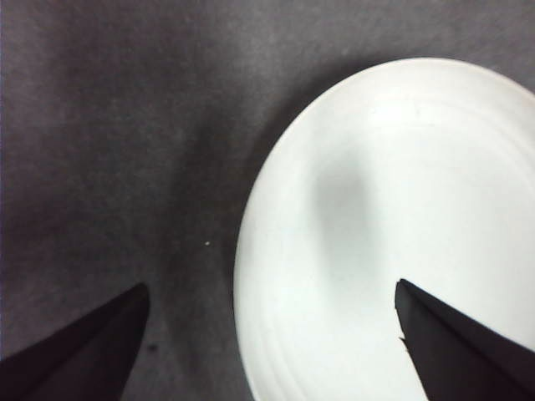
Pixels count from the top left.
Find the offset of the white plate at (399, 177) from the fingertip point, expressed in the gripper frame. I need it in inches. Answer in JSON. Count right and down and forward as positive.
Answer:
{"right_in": 2.5, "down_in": -0.5, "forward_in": 3.2}
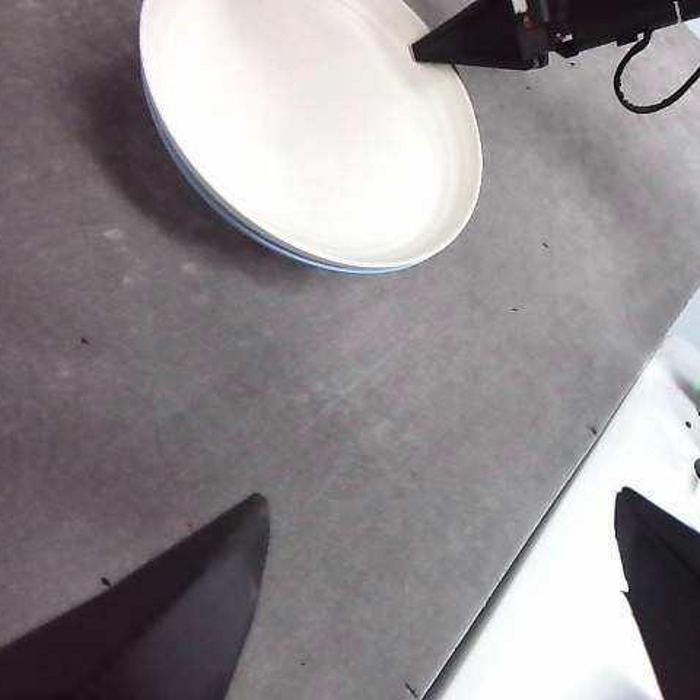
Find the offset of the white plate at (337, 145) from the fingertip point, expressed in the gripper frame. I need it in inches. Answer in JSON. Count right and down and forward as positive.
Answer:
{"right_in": -2.7, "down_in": -1.8, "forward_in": 13.4}
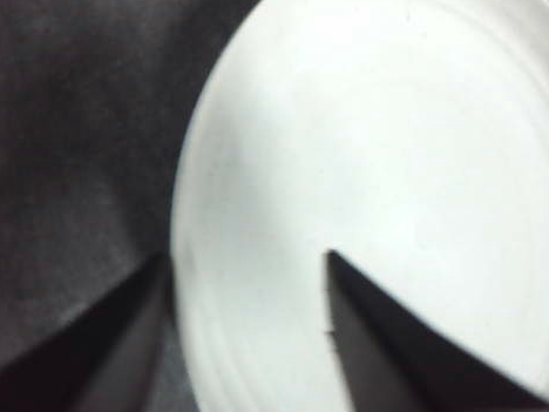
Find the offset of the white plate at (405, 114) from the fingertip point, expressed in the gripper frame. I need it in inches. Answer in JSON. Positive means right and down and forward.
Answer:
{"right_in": 2.3, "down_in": -0.4, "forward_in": 3.3}
